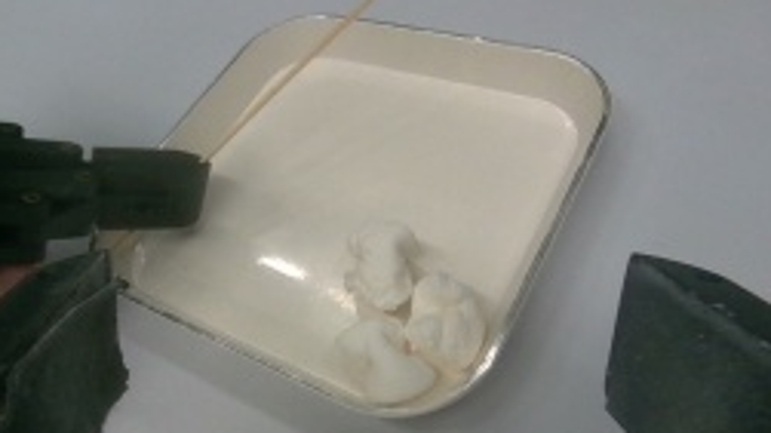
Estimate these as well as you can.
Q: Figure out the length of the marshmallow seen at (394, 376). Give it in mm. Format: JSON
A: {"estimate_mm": 26}
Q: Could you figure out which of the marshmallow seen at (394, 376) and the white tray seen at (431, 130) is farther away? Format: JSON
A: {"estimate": "white tray"}
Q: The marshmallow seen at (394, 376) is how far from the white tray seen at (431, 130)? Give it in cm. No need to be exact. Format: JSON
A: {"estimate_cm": 11}
